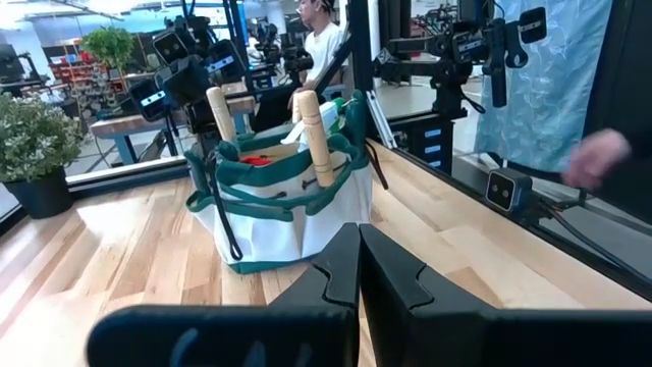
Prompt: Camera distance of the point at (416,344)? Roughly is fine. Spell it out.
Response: Six centimetres.

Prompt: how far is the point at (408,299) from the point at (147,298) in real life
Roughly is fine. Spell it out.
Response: Thirty-nine centimetres.

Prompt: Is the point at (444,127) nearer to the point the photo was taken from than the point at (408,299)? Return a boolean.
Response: False

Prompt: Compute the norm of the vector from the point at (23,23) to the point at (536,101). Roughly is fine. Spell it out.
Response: Four hundred two centimetres.

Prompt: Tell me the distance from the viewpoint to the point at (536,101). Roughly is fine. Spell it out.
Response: Two hundred forty-six centimetres.

